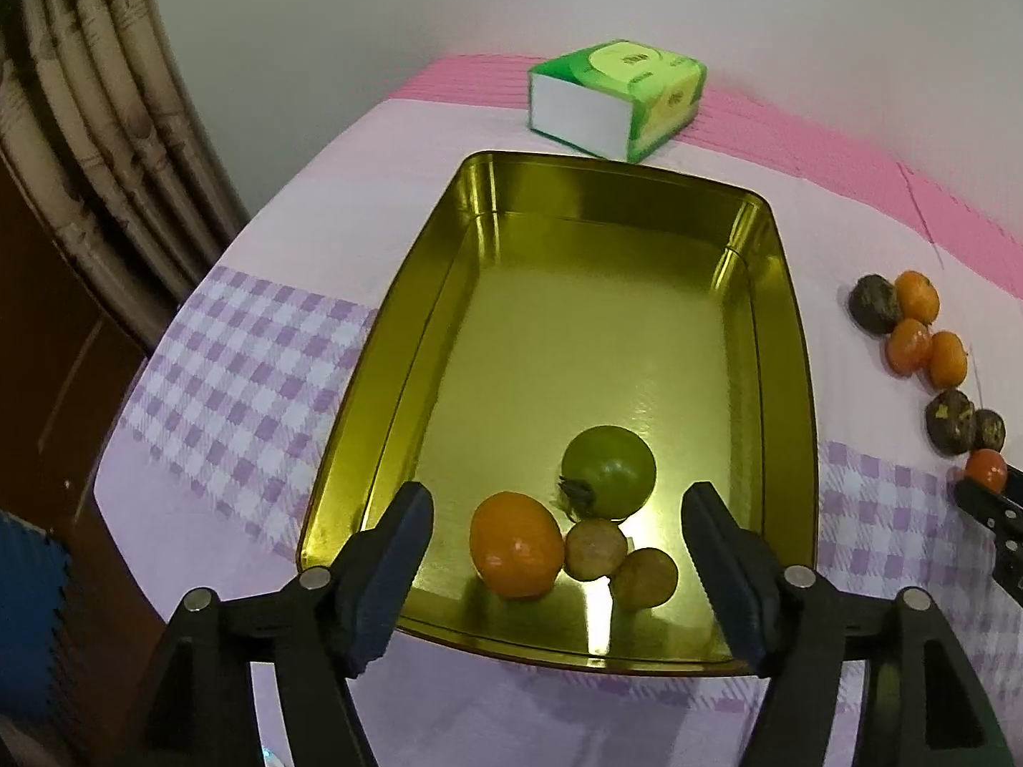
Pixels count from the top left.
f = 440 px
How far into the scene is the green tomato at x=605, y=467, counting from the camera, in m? 0.156 meters
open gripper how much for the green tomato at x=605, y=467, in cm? 3.6 centimeters
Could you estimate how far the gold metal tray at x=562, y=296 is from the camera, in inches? 9.2 inches
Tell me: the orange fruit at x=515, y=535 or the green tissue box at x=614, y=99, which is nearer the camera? the orange fruit
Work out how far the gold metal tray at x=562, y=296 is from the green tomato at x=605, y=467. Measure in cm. 10.9 centimeters
